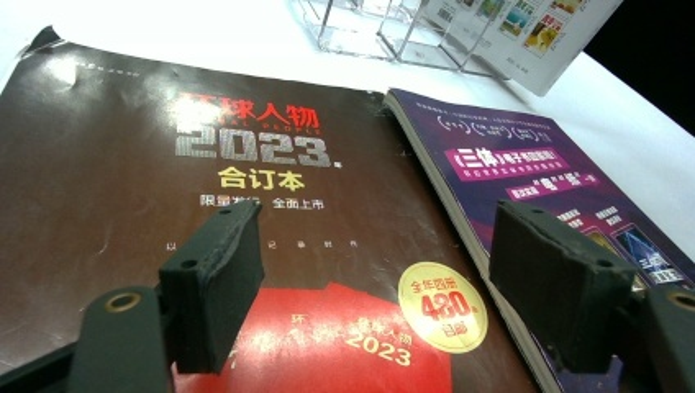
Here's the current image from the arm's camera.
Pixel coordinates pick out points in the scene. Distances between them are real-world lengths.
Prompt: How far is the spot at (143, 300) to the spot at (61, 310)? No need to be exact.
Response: 3 inches.

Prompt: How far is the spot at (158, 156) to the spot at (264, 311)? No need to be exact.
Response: 3 inches.

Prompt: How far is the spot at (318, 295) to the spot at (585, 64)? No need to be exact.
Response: 26 inches.

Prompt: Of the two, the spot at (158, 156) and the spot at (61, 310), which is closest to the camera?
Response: The spot at (61, 310).

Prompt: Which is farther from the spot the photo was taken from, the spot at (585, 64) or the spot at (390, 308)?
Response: The spot at (585, 64).

